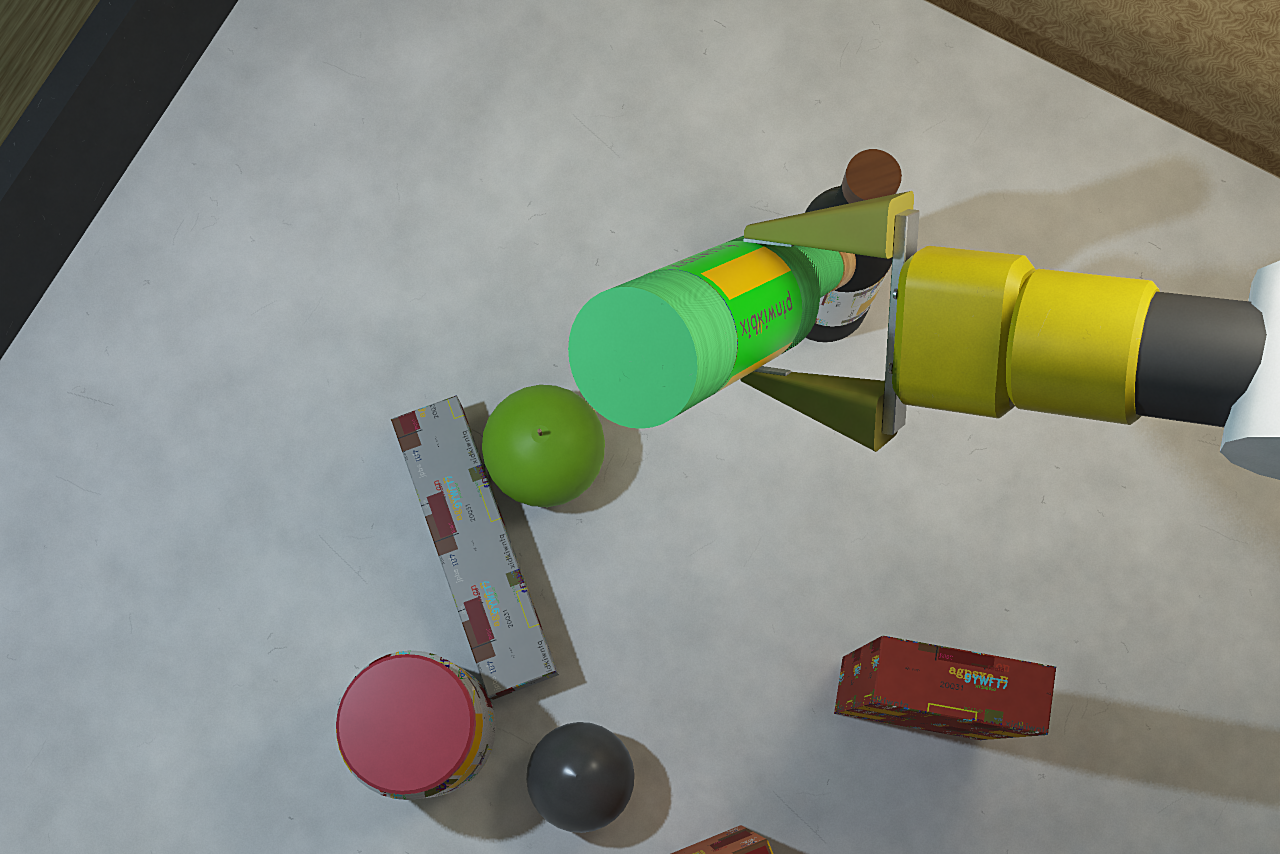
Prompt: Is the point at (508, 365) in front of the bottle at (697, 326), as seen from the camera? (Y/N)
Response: N

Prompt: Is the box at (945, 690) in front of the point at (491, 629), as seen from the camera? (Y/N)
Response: Y

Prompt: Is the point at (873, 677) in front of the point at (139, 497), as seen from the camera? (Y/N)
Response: Y

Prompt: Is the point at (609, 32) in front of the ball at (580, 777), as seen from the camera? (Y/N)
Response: N

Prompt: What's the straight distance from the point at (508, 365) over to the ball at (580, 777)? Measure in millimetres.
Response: Best guess: 283mm.

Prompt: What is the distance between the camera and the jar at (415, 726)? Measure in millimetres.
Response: Roughly 903mm from the viewpoint.

